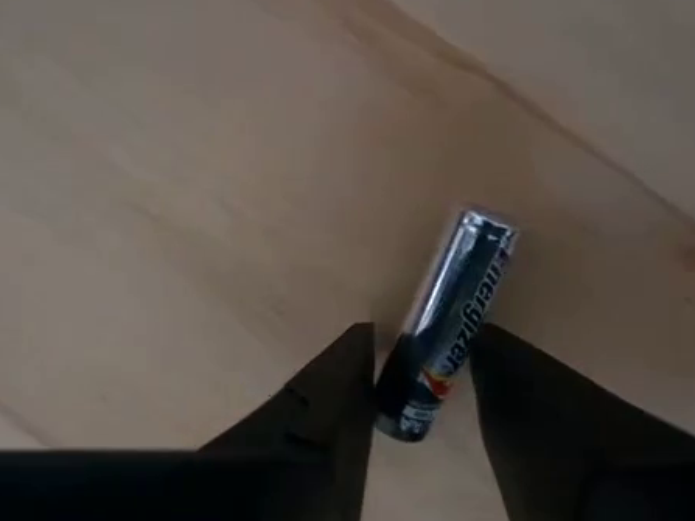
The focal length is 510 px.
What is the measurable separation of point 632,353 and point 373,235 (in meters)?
0.057

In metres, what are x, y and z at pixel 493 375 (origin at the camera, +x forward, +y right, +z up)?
(0.087, 0.026, -0.020)

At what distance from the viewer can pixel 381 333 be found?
10.7cm

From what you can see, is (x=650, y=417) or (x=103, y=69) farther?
(x=103, y=69)

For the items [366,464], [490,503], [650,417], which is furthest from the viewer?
[490,503]

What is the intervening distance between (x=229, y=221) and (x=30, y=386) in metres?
0.071

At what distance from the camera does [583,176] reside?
91mm

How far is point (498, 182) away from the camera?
9.5 centimetres

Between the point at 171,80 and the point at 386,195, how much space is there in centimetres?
4.9

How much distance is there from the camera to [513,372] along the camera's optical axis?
7.9cm

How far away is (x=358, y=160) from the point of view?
99mm

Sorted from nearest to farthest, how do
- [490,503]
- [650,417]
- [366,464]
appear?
[650,417] → [366,464] → [490,503]

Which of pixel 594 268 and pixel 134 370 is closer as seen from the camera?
pixel 594 268

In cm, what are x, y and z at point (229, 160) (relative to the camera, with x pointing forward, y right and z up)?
(10.5, -2.4, 2.1)

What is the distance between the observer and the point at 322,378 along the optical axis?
77 mm

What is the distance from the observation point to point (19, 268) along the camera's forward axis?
122mm

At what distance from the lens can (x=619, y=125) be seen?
3.47 inches

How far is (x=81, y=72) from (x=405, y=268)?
0.079m

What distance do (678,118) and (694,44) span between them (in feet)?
0.041

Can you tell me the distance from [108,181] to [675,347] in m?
0.122

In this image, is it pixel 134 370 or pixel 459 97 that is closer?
pixel 459 97

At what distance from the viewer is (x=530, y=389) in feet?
0.238

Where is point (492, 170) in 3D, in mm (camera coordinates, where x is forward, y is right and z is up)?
(95, 28, 17)
